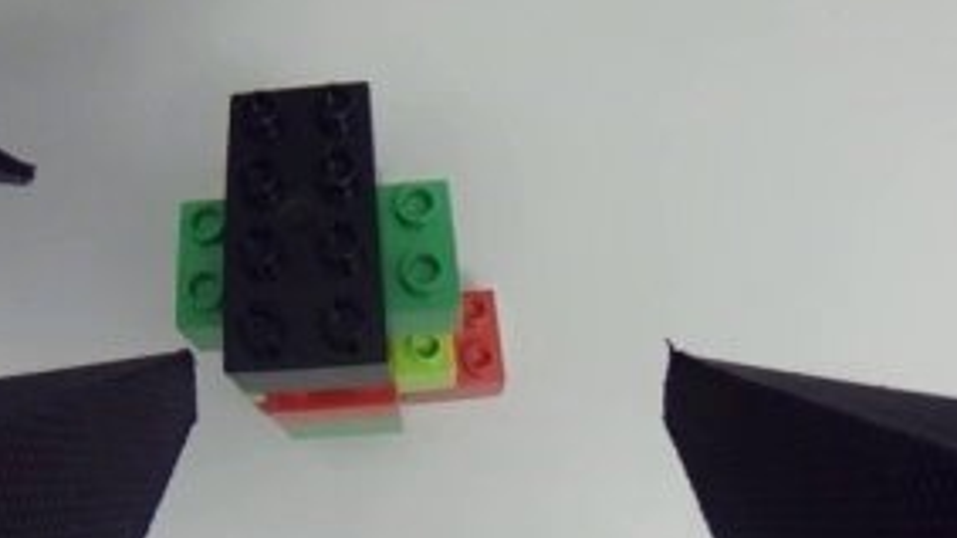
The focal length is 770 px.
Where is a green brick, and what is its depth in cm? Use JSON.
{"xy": [421, 279], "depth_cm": 16.2}
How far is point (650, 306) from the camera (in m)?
0.261
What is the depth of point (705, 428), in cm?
9.7
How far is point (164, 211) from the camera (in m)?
0.281
